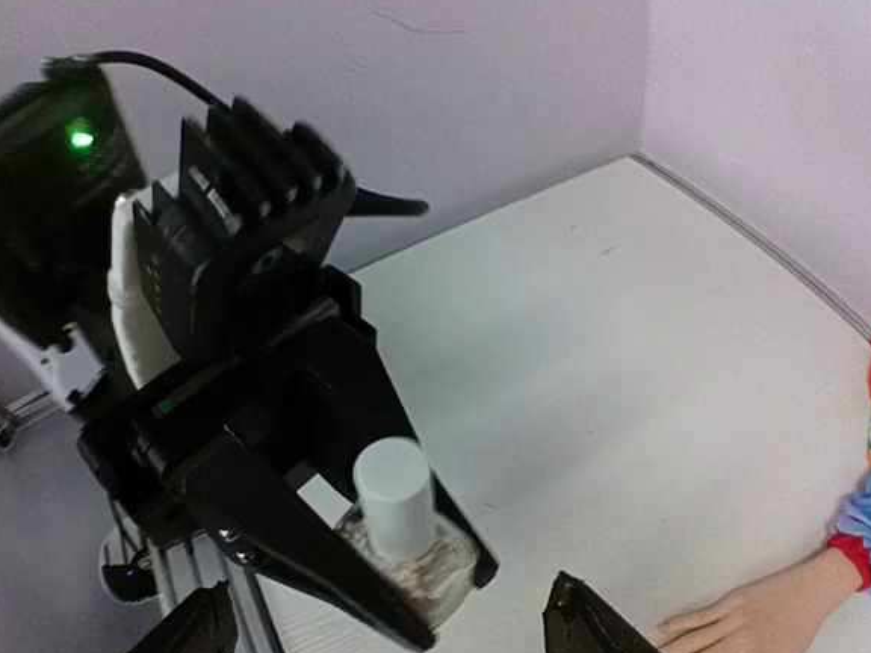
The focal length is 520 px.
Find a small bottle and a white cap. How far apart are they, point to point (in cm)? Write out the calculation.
Small bottle: pixel (412, 543), depth ≈ 11.2 cm
White cap: pixel (392, 470), depth ≈ 10.2 cm
Offset across the image ≈ 2.0 cm
Depth offset = 11.2 − 10.2 = 1.0 cm
Straight-line distance = √(offset across the image² + depth offset²) = √(2.0² + 1.0²) = 2.2 cm
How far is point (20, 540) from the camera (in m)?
0.478
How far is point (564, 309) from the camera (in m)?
0.554
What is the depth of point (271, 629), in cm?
38.6
